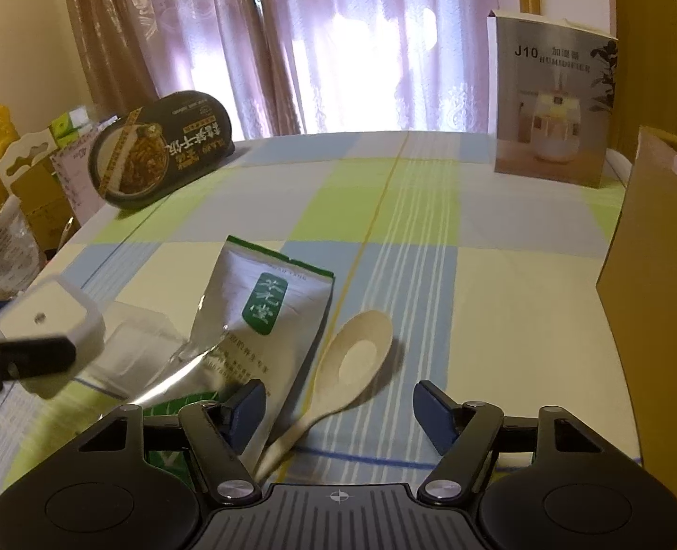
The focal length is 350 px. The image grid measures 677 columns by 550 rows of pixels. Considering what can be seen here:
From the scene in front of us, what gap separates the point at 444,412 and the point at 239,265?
163 millimetres

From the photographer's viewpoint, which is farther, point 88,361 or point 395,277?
point 395,277

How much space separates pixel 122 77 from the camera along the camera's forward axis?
126.2 centimetres

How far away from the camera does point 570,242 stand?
25.5 centimetres

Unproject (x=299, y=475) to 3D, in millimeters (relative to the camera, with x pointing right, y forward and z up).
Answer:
(-19, 153, -98)

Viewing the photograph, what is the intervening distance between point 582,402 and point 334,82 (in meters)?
1.28

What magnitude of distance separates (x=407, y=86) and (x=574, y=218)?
106.4cm

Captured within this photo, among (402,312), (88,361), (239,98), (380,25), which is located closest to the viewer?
(88,361)

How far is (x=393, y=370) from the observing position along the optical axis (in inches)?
7.65

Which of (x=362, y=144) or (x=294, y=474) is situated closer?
(x=294, y=474)

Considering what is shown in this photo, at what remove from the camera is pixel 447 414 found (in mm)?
102

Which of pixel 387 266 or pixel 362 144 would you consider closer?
pixel 387 266

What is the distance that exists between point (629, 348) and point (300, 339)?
201 millimetres

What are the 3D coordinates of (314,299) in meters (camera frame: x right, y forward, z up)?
(-0.015, 0.227, -0.016)

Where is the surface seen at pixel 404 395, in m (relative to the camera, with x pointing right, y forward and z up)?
(0.036, 0.181, -0.064)

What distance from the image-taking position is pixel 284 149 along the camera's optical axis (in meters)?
0.48

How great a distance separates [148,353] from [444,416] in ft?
0.70

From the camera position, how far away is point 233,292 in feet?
0.64

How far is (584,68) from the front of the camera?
243 millimetres

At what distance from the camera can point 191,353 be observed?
16.3 centimetres

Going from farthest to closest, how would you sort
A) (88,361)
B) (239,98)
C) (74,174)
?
(239,98), (74,174), (88,361)

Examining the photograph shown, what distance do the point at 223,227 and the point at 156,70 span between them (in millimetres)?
1372

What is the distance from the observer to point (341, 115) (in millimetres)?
1250
